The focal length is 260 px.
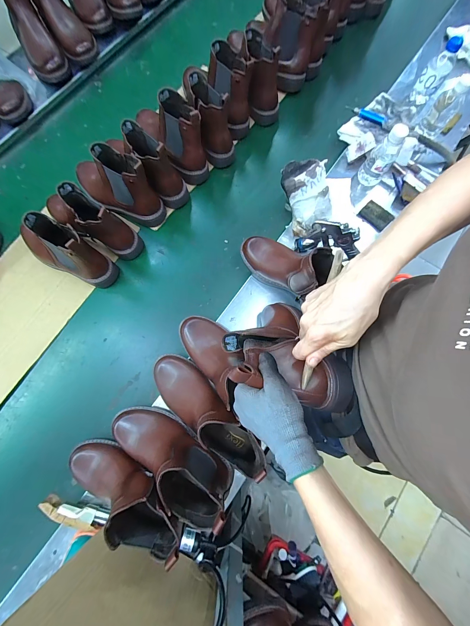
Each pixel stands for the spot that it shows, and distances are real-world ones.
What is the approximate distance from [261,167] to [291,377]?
61.8 cm

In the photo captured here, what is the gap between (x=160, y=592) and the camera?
375 mm

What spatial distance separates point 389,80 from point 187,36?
34.21 inches

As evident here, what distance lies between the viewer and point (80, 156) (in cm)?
77.1

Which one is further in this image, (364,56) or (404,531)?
(404,531)

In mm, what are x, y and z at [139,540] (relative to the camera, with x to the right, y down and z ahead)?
(-133, 318, 360)

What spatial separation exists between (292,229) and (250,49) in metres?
0.470

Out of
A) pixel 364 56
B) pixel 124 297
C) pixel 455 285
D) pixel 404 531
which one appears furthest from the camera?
pixel 404 531

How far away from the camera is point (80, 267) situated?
540mm

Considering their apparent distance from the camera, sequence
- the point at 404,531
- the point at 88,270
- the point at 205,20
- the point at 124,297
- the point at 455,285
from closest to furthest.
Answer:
the point at 455,285 → the point at 88,270 → the point at 124,297 → the point at 205,20 → the point at 404,531

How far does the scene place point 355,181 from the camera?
66.8 centimetres

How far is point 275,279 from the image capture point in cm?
53.4

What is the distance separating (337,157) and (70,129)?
0.766 metres

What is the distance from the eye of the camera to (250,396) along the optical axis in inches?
11.43

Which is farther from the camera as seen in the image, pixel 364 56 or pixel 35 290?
pixel 364 56

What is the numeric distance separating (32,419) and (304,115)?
1107 mm

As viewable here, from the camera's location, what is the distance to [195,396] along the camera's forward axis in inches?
17.14

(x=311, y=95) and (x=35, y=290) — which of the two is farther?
(x=311, y=95)

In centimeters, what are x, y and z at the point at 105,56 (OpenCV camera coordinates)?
(-40.3, -79.5, 80.0)

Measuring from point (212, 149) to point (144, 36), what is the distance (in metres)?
0.531

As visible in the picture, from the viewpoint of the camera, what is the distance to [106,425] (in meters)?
0.529

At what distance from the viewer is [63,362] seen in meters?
0.578

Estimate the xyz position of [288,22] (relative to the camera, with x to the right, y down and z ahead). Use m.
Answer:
(0.137, -0.744, 0.660)
